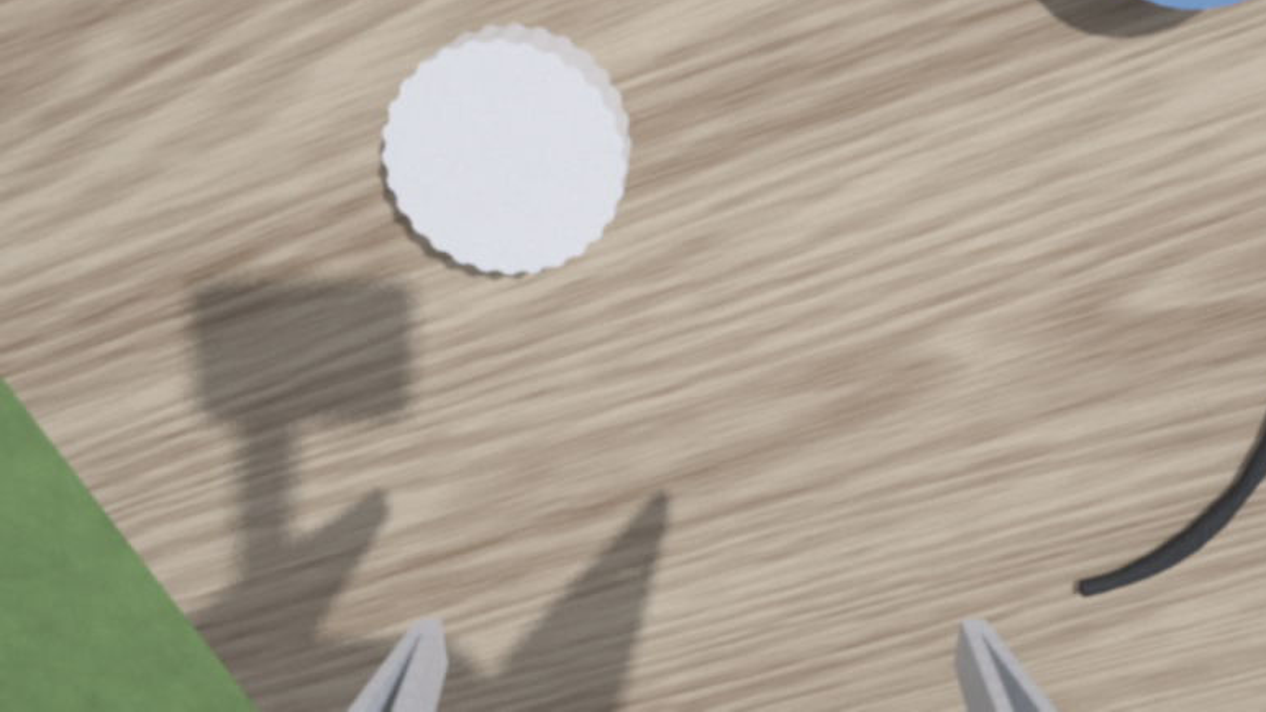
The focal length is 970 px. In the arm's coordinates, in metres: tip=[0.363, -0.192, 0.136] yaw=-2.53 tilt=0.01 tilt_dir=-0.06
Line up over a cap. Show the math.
Cap: at (509, 148)
Where the gripper would land: (699, 279)
Offset right in the picture: about -0.042 m
Offset up in the picture: about 0.040 m
Picture right, in the arm's axes = (cos(yaw), sin(yaw)) = (cos(-2.53), sin(-2.53)) = (-0.819, -0.574)
Picture up, in the arm's axes = (-sin(yaw), cos(yaw)) = (0.574, -0.819)
Move = offset right * picture right + offset up * picture up = -0.042 * (-0.819, -0.574) + 0.040 * (0.574, -0.819) = (0.057, -0.009) m
New position = tip + move = (0.363, -0.192) + (0.057, -0.009) = (0.420, -0.201) m
Length of the move = sqrt(0.057^2 + (-0.009)^2) = 0.058 m
Lined up already (within 0.02 m)? 0.058 >= 0.02, so no
